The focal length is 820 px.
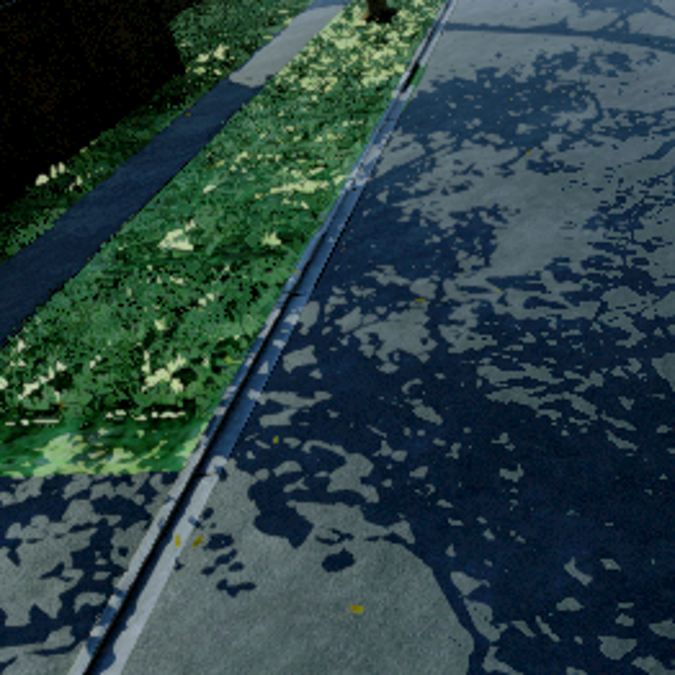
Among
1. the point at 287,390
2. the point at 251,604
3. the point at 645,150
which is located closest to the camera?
the point at 251,604

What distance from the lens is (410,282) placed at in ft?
29.0

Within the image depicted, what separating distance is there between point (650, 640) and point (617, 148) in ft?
25.1

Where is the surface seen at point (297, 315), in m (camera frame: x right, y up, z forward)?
(-0.33, 0.24, 8.90)

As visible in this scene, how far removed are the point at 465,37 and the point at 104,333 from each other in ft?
37.9

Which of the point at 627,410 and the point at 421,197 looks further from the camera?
the point at 421,197

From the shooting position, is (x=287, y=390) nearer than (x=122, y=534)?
No

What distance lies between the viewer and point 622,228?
863cm

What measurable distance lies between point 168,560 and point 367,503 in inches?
56.5

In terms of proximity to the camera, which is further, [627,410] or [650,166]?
[650,166]

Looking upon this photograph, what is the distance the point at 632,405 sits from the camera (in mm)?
6190

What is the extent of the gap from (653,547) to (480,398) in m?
2.16

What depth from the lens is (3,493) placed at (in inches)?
292

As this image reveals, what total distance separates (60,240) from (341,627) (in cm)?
808

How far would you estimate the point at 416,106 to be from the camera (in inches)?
552

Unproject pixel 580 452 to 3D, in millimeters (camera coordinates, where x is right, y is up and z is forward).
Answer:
(1826, -855, 5940)

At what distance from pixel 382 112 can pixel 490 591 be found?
34.6ft

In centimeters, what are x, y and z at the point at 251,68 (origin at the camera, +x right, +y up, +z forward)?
(-166, 576, 1825)

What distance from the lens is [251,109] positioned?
15.5 m

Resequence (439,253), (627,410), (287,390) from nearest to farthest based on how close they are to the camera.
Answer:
(627,410), (287,390), (439,253)

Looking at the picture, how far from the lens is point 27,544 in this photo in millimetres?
6836

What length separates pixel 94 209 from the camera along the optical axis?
1266cm

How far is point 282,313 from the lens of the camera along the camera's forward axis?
29.6 feet
